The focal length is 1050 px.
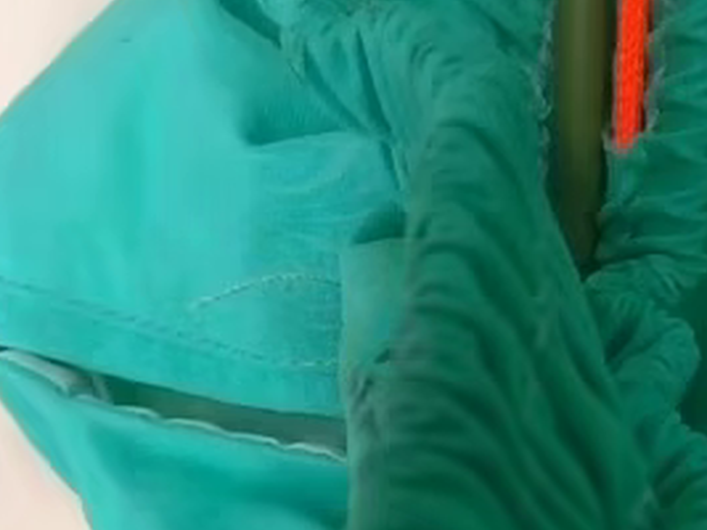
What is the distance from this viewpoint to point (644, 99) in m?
0.089

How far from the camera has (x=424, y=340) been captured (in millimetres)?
77

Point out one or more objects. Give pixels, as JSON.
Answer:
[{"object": "gathered fabric", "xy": [480, 208]}]

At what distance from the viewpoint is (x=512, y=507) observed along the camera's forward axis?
0.236ft

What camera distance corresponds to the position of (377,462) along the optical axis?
0.074 meters

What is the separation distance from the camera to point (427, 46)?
0.090 m

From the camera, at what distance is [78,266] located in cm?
15.6

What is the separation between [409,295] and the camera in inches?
3.09

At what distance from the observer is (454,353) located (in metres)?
0.076
